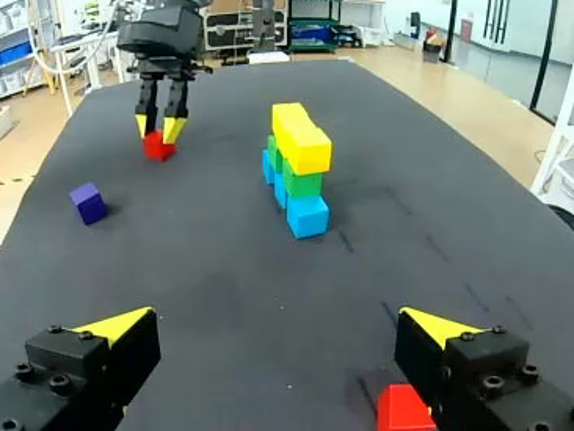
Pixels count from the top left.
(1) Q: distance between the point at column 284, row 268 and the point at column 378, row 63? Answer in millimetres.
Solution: about 3884 mm
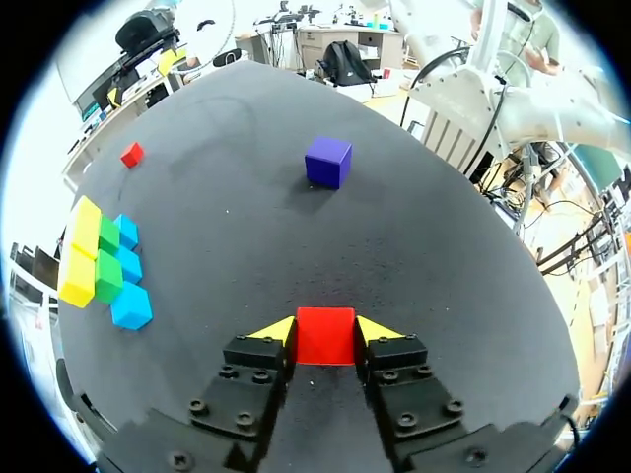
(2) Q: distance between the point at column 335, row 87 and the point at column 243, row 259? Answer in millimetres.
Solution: about 1787 mm
